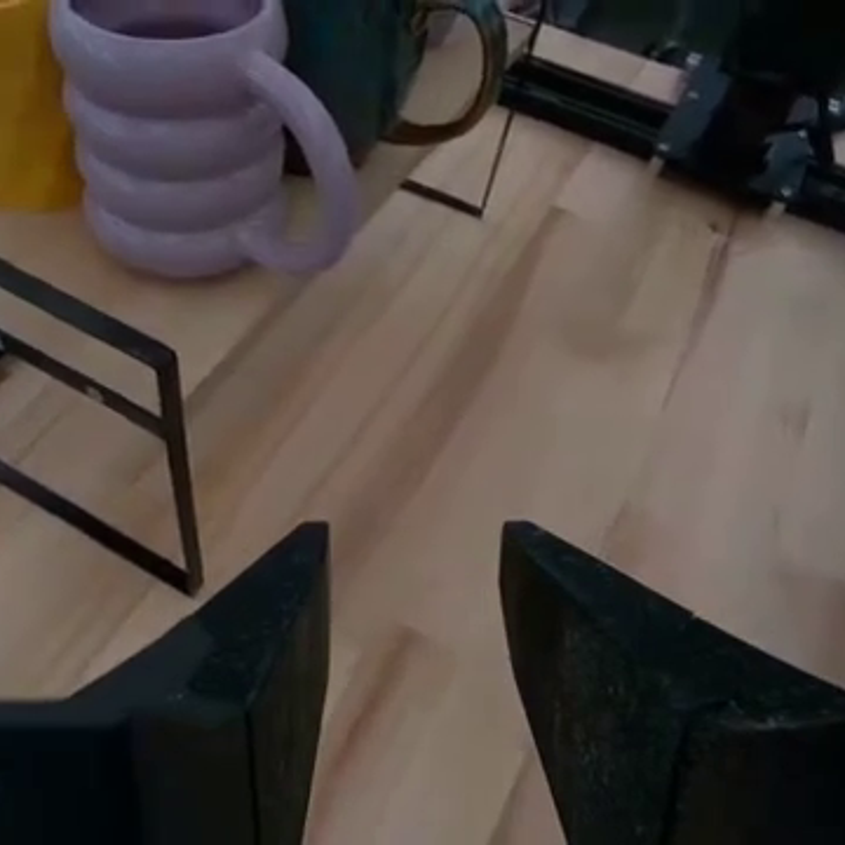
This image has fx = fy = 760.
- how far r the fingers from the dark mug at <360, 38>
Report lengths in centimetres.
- About 27.4 cm
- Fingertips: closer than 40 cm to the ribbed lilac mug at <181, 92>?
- Yes
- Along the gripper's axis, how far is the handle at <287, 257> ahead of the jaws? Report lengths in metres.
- About 0.216 m
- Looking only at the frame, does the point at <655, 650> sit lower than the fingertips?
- Yes
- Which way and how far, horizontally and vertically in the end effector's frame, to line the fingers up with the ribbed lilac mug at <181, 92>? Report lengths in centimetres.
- Left 7.1 cm, up 7.6 cm
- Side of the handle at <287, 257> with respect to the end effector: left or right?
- Left
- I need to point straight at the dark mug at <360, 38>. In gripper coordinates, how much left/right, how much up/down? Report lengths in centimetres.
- Left 1.0 cm, up 10.1 cm
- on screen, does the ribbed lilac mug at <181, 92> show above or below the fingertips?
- Above
